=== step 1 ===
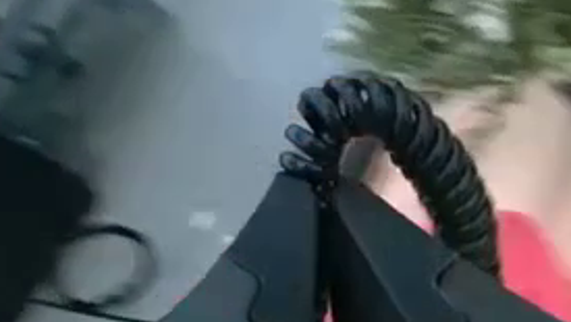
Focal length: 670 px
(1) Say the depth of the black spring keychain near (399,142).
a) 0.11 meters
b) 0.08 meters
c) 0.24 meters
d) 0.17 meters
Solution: a)
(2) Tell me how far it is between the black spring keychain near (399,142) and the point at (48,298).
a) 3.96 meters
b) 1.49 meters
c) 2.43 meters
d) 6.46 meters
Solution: c)
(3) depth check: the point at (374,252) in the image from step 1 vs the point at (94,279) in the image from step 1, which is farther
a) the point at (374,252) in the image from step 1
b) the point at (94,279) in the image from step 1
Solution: b)
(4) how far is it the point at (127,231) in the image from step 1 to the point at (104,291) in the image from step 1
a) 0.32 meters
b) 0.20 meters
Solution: b)
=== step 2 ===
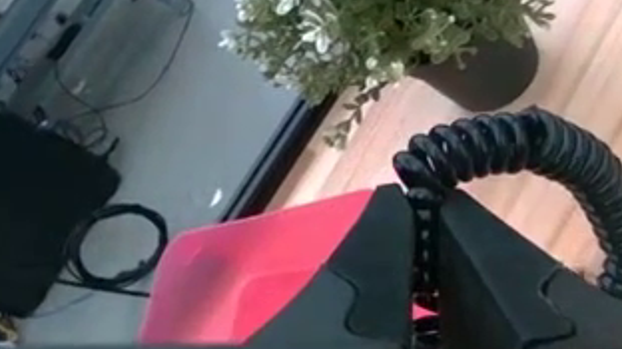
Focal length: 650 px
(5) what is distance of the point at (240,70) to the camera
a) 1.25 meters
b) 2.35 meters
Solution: b)
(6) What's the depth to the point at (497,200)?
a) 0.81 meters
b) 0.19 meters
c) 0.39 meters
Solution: c)
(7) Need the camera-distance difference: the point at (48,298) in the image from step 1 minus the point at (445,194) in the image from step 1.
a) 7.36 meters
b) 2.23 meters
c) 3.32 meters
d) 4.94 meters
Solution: b)
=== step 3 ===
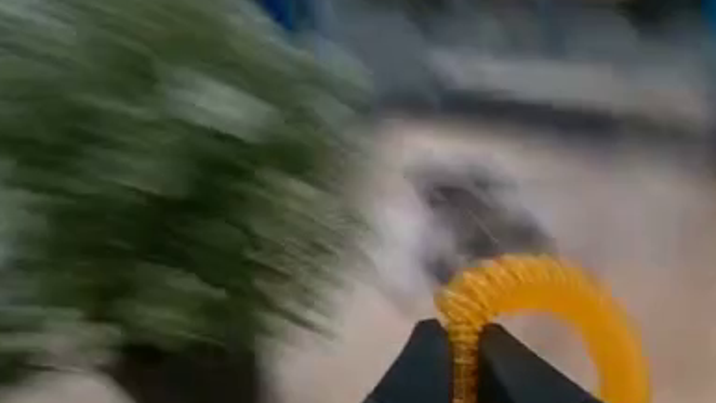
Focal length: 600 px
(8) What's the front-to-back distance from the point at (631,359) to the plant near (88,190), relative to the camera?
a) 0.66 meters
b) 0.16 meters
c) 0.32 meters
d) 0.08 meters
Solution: d)
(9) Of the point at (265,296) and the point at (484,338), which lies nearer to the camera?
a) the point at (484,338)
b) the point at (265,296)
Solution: a)
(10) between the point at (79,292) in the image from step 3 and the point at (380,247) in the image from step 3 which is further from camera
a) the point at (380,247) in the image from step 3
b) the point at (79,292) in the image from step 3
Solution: a)
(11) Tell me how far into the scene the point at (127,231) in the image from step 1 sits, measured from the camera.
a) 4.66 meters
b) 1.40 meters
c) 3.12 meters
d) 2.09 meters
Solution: d)
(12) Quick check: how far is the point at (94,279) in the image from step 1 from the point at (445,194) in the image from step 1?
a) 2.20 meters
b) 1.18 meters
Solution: a)
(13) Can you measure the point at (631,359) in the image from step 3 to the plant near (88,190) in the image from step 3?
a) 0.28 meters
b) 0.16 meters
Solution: b)
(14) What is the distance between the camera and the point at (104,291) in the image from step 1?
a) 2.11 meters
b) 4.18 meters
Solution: a)
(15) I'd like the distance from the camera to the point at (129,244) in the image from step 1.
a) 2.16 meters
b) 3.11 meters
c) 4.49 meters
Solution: a)
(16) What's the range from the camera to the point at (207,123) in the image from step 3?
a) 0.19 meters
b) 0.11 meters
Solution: a)
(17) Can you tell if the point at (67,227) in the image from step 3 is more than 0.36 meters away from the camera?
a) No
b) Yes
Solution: a)
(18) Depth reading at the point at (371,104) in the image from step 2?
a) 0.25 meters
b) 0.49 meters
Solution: b)
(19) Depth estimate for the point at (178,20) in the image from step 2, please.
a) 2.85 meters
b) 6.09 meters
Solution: a)
